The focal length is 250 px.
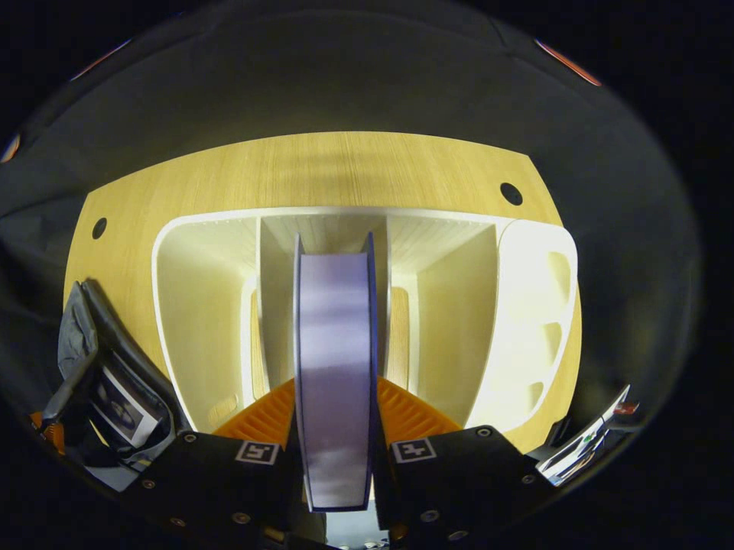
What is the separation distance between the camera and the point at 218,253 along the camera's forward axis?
18.5 centimetres

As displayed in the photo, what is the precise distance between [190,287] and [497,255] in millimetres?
245

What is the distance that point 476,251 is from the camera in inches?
6.95

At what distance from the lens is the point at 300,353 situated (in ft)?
0.358

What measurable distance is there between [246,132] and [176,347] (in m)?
0.389

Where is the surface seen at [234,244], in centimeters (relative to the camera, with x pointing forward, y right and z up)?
(17.0, -10.2, 2.8)

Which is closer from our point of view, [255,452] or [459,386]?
[255,452]

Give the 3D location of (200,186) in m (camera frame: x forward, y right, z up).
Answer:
(0.321, -0.275, 0.178)

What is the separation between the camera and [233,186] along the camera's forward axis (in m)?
0.326

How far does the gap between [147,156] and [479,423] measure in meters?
0.657

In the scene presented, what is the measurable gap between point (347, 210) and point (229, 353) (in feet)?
0.776

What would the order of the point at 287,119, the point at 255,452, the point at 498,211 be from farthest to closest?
the point at 498,211 → the point at 287,119 → the point at 255,452

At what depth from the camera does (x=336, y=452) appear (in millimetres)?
89

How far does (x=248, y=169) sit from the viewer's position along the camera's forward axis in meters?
0.335

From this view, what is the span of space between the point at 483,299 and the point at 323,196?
0.270 meters

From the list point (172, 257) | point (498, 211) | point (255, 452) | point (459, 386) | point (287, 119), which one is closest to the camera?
point (255, 452)

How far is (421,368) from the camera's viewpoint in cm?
27.3

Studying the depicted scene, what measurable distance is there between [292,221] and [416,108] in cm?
31.8

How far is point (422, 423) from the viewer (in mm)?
89

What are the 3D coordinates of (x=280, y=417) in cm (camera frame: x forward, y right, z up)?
(9.0, -3.7, -7.5)

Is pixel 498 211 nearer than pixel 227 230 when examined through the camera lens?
No

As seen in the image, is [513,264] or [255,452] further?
[513,264]

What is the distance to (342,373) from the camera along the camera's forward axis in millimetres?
109
